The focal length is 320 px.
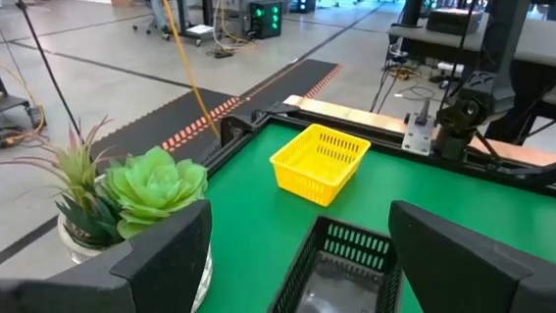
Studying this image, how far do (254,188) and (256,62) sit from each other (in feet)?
11.25

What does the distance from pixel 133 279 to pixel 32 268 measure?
1.68 m

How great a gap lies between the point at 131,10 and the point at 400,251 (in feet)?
21.32

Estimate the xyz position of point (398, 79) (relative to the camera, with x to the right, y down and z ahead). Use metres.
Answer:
(1.317, -0.835, 3.514)

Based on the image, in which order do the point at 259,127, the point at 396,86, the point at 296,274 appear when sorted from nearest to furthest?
the point at 296,274 → the point at 259,127 → the point at 396,86

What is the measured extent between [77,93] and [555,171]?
324.5cm

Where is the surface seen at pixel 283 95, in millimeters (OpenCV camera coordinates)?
(53, -564, 2972)

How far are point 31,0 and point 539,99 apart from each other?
22.946 ft

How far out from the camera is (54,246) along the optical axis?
1.41 meters

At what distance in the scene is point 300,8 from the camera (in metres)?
5.67

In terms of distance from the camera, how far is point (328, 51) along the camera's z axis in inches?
165.75

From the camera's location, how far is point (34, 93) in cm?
275.4

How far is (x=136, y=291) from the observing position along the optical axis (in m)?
0.06

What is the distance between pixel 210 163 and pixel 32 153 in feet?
6.88

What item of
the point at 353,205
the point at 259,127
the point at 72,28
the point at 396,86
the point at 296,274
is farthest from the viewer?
the point at 72,28

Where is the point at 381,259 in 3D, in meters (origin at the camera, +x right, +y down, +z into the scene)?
(0.126, 0.125, 0.385)

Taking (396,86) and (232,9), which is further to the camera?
(232,9)

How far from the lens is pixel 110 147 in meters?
2.09

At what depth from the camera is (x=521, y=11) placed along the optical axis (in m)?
0.47

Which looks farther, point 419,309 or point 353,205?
point 353,205

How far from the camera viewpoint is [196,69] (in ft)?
11.35

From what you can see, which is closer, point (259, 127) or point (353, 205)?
point (353, 205)

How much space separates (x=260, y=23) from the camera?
4632 mm
